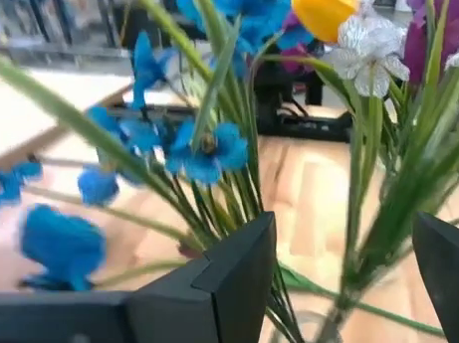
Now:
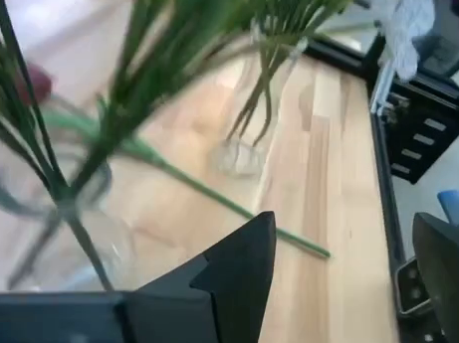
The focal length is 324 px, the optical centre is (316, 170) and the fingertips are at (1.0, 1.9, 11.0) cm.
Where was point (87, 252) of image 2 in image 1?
out of view
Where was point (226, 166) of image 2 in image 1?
[374, 283]
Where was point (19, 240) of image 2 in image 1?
out of view
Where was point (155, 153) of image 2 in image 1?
[311, 282]
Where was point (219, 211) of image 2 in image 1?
[383, 325]
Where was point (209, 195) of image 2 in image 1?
[368, 311]
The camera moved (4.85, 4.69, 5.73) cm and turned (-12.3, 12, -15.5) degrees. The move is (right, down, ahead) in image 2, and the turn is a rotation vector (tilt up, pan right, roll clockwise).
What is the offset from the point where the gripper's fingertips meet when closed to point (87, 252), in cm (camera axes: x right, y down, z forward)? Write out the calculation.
Match in image 1: out of view, so can't triangulate
Depth ≈ 22.3 cm
Right of the camera ≈ -16.0 cm
Down from the camera ≈ 5.7 cm
Offset = (right, down, depth) - fingertips = (-16.0, 5.7, 22.3) - (1.0, 1.9, 11.0) = (-17.0, 3.8, 11.3) cm
Between the fingers? no
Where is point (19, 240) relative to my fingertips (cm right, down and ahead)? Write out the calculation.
Match in image 1: out of view, so can't triangulate
Depth ≈ 21.9 cm
Right of the camera ≈ -20.4 cm
Down from the camera ≈ 4.8 cm
Offset = (right, down, depth) - fingertips = (-20.4, 4.8, 21.9) - (1.0, 1.9, 11.0) = (-21.4, 2.9, 10.9) cm
Between the fingers? no
